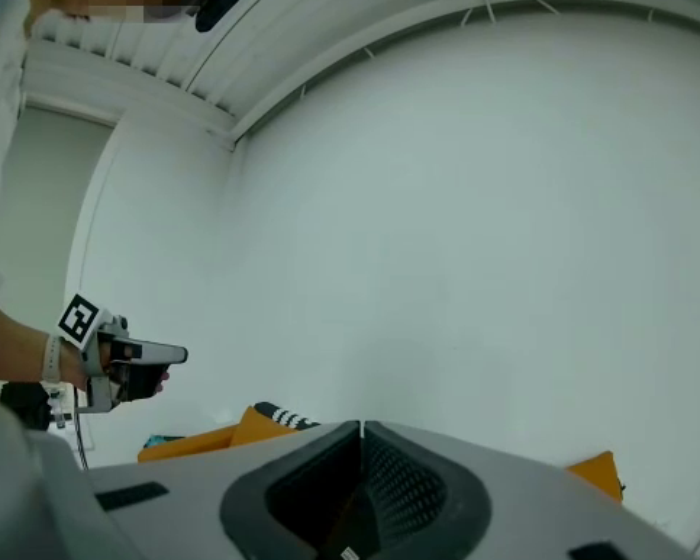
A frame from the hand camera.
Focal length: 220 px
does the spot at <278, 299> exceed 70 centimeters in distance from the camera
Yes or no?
yes
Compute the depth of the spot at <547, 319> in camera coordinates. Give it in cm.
44.7 centimeters
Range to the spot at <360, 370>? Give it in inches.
29.6 inches
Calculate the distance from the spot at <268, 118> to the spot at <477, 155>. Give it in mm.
1696 millimeters
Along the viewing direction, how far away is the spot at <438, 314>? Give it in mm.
631 millimeters
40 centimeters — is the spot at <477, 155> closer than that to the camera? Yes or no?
no
